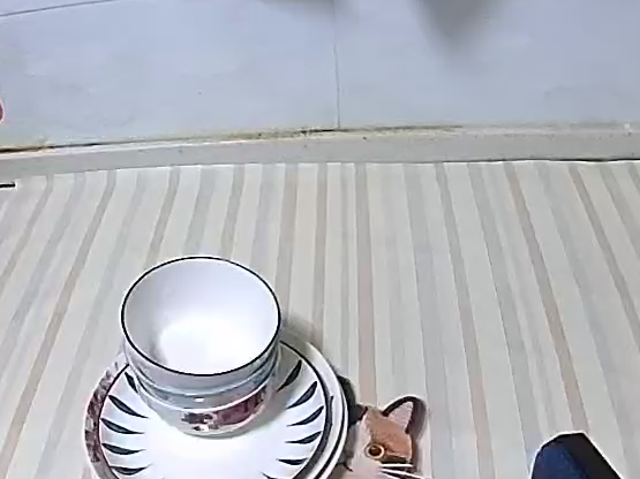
### how wide the white bowl at x=201, y=325 is? Answer in a sentence.
For the white bowl at x=201, y=325, the width is 11.4 cm.

